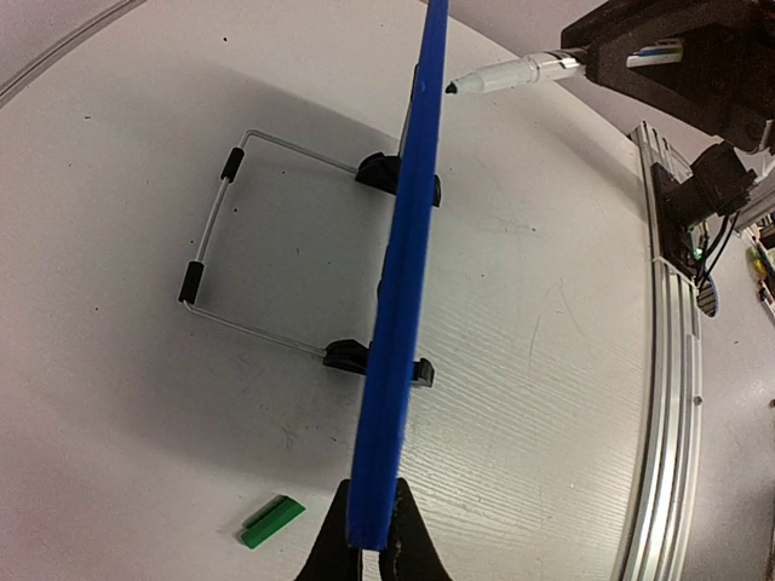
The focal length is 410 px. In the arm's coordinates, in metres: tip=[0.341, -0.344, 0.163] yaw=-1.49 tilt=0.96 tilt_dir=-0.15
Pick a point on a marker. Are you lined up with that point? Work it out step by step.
Marker: pixel (555, 65)
Where the gripper would land if lowered vertically: (295, 483)
Offset right in the picture ≈ 0.042 m
Offset up in the picture ≈ 0.117 m
Picture right, in the arm's axes = (cos(yaw), sin(yaw)) = (cos(-1.49), sin(-1.49)) = (0.081, -0.997)
Picture up, in the arm's axes = (-sin(yaw), cos(yaw)) = (0.997, 0.081)
Move = offset right * picture right + offset up * picture up = 0.042 * (0.081, -0.997) + 0.117 * (0.997, 0.081) = (0.120, -0.032) m
New position = tip + move = (0.341, -0.344) + (0.120, -0.032) = (0.461, -0.376) m
Length of the move = sqrt(0.120^2 + (-0.032)^2) = 0.124 m
Lined up (within 0.02 m)? 0.124 >= 0.02, so no
